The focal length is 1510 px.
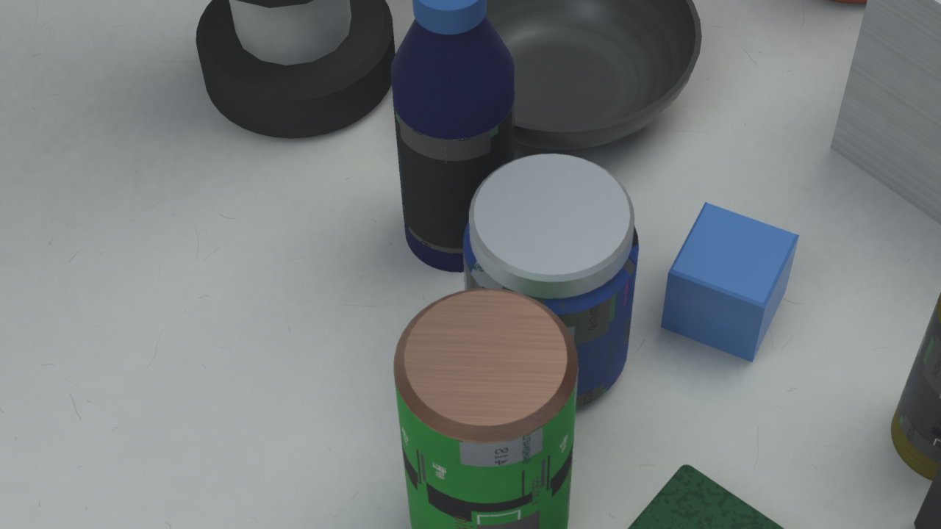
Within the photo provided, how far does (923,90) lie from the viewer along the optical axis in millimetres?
681

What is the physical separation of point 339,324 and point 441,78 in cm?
13.8

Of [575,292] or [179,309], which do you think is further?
[179,309]

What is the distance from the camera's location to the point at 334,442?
658mm

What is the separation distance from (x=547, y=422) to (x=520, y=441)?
1.2cm

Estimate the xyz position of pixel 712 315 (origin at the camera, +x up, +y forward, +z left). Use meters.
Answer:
(-0.022, 0.665, -0.107)

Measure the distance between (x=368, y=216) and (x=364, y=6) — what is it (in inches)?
4.56

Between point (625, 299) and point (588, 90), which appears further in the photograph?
point (588, 90)

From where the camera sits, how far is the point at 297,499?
2.104 feet

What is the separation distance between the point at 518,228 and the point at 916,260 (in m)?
0.221

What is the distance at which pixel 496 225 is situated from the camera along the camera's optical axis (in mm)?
603

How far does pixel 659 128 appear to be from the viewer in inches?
30.14

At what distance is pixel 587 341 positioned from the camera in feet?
2.034

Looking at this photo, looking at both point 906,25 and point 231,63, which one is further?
point 231,63

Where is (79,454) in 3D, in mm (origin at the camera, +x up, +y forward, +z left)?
(-83, 657, 170)

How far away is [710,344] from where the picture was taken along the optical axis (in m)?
0.681

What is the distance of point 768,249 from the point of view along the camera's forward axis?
0.661m

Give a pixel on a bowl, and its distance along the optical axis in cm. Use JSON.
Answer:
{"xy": [594, 65], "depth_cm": 78.8}

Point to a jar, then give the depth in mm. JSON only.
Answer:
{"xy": [561, 253], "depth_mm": 593}
